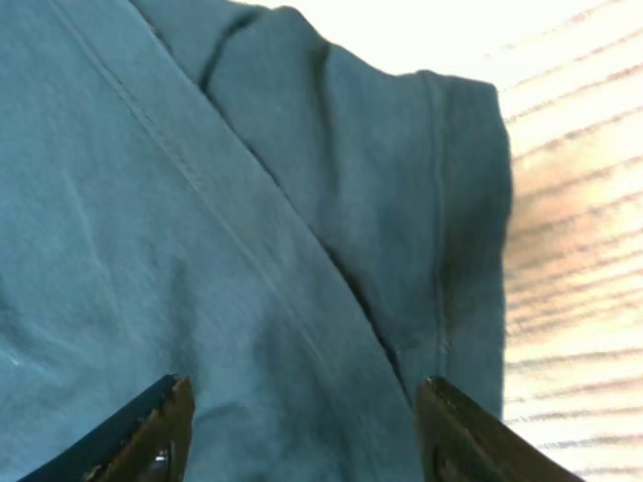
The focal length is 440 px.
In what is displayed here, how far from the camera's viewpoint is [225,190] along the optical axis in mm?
146

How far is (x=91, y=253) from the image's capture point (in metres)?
0.161

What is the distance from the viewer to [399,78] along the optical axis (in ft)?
0.425

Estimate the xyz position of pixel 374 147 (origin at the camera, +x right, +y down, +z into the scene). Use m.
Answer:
(0.016, -0.028, 0.133)

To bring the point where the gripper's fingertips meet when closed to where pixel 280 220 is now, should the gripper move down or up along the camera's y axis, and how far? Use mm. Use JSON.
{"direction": "up", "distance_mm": 41}

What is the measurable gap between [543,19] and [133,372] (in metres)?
0.178

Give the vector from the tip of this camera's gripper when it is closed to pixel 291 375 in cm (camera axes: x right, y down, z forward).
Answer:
(-0.6, 1.1, 5.3)

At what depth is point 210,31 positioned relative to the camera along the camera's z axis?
0.141m

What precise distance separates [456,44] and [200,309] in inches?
4.65

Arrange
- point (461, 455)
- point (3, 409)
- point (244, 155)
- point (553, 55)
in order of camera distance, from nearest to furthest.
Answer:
point (461, 455) < point (553, 55) < point (244, 155) < point (3, 409)

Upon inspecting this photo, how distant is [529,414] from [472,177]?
7.4 cm

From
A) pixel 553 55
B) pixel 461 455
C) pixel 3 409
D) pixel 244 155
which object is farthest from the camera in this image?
pixel 3 409

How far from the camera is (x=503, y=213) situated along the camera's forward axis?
0.421ft

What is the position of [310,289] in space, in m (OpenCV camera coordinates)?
(-0.004, 0.016, 0.143)

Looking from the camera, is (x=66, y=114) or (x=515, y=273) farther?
(x=66, y=114)

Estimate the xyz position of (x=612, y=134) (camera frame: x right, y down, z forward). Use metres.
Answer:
(0.079, -0.029, 0.120)

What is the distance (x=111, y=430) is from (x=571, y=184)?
12.6 cm

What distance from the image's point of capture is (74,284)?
0.164 m

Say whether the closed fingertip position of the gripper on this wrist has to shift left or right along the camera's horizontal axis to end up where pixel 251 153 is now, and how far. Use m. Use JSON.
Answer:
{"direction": "left", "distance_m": 0.019}

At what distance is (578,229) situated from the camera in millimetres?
125

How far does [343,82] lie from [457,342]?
8.7 centimetres

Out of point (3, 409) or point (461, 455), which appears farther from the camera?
point (3, 409)

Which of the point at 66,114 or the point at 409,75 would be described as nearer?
the point at 409,75

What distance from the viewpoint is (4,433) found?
0.182m

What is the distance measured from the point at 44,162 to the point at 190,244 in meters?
0.069

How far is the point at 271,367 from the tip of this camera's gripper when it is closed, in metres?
0.057

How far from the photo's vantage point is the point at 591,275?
0.413ft
